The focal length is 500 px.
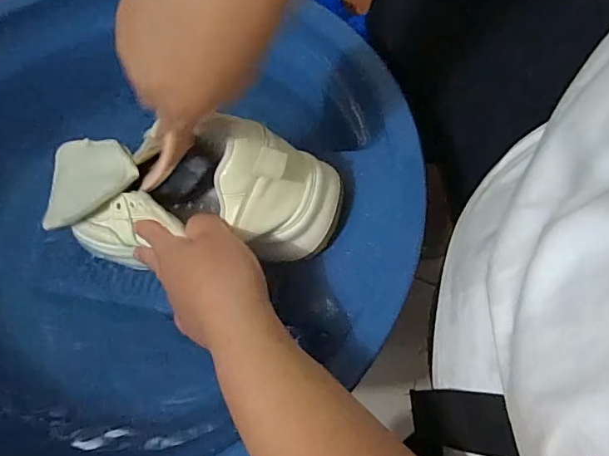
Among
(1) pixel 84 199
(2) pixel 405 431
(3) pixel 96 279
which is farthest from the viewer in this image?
(2) pixel 405 431

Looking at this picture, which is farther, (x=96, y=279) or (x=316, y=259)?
(x=96, y=279)

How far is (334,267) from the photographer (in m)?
0.366

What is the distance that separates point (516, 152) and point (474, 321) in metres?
0.137

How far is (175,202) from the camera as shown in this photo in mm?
426

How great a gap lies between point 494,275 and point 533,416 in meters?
0.082

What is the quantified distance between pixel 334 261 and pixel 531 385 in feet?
0.643

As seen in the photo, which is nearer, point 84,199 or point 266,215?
point 266,215

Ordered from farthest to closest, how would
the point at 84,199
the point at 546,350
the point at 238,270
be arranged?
the point at 84,199, the point at 238,270, the point at 546,350

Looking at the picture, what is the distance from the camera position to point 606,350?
157 millimetres

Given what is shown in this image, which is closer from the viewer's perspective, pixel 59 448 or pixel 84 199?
pixel 59 448

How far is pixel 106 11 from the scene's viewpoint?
0.519 m

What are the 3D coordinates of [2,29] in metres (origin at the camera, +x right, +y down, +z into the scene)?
(-0.290, -0.191, 0.492)

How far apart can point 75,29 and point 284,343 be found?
0.420m

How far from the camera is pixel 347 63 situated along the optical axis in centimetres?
43.4

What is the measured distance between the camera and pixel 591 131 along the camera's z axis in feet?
0.655

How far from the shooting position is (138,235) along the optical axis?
1.278ft

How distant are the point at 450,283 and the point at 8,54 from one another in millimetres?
468

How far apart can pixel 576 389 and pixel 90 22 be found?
1.770ft

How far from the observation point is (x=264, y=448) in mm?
245

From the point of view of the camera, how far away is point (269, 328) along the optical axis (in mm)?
279

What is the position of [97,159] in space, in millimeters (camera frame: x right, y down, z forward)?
(-173, -57, 427)

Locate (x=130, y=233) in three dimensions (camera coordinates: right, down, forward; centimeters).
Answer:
(-13.8, 0.5, 40.1)
